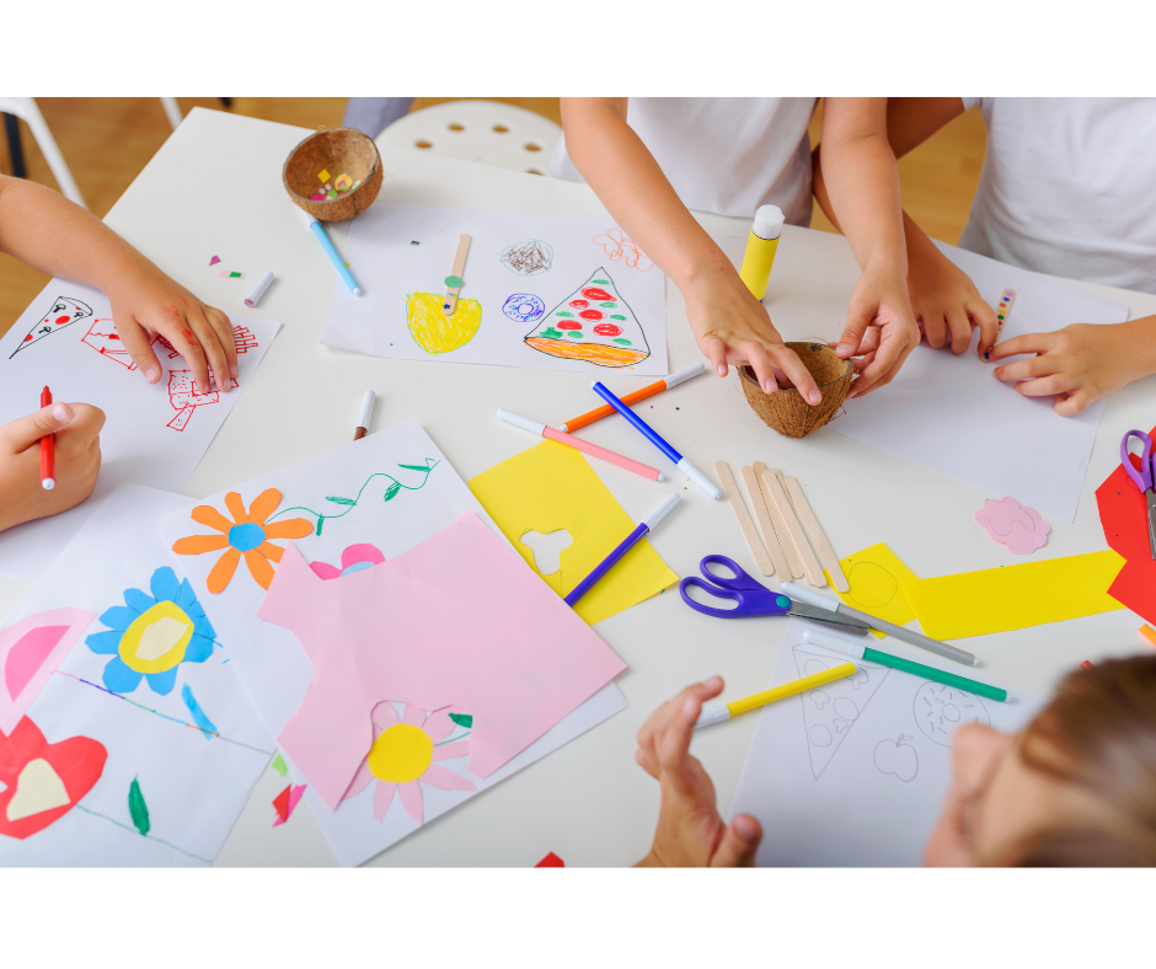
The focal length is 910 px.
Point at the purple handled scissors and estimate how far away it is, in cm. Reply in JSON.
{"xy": [755, 597], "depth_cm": 63.2}
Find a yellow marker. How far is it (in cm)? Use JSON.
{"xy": [774, 695], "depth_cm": 59.3}
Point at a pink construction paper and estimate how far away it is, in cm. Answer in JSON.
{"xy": [431, 649], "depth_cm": 59.3}
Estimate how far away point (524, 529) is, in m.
0.655
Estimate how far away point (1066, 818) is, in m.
0.415
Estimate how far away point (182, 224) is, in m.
0.823
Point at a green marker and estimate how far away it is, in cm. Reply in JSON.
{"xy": [904, 664], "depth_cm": 60.9}
